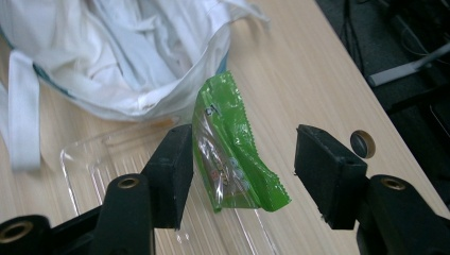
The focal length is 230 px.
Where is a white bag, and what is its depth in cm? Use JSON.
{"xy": [126, 54], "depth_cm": 31.4}
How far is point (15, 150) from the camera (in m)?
0.227
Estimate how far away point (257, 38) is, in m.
0.402
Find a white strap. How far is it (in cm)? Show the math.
Location: (19, 113)
Edges: (18, 51), (20, 170)
Apparent span = √((20 - 18)² + (170 - 51)²) = 119 px
True span ≈ 11.8 cm
Distance = focal length × true span / apparent span = 230 × 11.8 / 119 = 22.8 cm
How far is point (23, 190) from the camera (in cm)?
26.0
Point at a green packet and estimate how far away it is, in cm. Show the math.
Location: (242, 185)
Edges: (199, 92), (253, 207)
Apparent span = √((253 - 199)² + (207 - 92)²) = 127 px
True span ≈ 10.1 cm
Distance = focal length × true span / apparent span = 230 × 10.1 / 127 = 18.3 cm
